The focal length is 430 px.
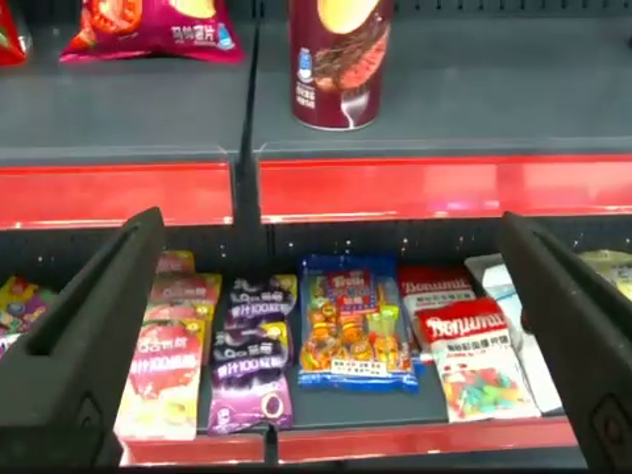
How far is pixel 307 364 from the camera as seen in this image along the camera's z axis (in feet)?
1.882

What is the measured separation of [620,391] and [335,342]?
53.4cm

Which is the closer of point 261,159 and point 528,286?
point 528,286

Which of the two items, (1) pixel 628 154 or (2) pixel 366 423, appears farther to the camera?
(2) pixel 366 423

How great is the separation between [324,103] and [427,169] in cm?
7.9

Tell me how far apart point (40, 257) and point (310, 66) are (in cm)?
62.3

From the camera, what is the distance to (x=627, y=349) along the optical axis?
0.261 feet

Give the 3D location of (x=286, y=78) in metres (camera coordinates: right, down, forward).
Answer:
(-0.024, -0.132, 0.355)

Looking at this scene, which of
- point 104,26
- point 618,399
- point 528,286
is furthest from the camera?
point 104,26

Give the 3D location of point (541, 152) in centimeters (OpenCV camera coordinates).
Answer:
(14.2, -5.3, 26.9)

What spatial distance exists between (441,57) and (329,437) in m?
0.461

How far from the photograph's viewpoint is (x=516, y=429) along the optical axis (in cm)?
56.4

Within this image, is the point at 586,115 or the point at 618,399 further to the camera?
the point at 586,115

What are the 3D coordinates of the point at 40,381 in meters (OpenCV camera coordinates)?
(-0.047, 0.024, 0.069)

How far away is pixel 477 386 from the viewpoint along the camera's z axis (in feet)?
1.881

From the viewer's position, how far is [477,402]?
1.850ft

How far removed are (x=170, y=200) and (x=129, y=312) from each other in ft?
0.571

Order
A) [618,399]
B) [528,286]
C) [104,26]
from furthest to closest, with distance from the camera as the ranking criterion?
[104,26], [528,286], [618,399]

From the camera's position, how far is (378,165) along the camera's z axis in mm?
261

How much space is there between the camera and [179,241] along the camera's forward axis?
0.685 m

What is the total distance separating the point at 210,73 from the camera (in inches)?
14.46

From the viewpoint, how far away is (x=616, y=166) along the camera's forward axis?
27.2 centimetres

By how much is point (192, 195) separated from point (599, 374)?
22.6 cm
